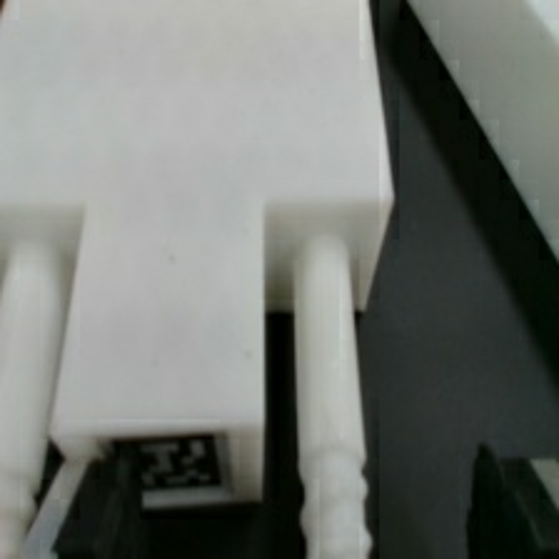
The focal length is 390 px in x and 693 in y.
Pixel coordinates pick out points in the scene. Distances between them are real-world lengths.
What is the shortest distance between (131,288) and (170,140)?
23mm

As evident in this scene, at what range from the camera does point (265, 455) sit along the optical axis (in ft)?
0.33

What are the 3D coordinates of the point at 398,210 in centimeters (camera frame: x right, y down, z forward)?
(3.7, -1.2, 12.8)

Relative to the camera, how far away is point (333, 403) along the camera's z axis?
3.33 inches

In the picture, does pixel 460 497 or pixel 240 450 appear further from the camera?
pixel 460 497

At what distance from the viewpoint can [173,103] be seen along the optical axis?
0.313 feet

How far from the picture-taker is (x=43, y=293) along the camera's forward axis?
0.09m

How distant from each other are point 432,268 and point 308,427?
0.06 meters

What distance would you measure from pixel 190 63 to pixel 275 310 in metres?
0.04

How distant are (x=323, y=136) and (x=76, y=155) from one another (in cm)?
5.7

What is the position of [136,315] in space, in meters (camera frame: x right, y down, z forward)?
(-0.029, 0.005, 0.078)

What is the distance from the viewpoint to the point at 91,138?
0.299ft

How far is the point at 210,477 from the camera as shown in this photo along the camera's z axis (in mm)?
88

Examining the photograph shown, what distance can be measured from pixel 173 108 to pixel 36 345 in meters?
0.04

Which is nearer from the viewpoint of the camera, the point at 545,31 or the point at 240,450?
the point at 240,450

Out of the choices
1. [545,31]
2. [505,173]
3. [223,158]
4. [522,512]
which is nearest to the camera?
[522,512]

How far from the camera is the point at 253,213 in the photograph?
0.285 ft

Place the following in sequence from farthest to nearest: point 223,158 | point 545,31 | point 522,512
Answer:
1. point 545,31
2. point 223,158
3. point 522,512

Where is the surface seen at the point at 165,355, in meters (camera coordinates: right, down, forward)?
(-0.023, 0.009, 0.076)

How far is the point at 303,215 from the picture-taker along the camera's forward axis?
0.09 meters

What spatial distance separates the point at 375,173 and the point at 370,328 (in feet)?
0.10

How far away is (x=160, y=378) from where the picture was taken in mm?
74

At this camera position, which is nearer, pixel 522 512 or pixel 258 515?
pixel 522 512
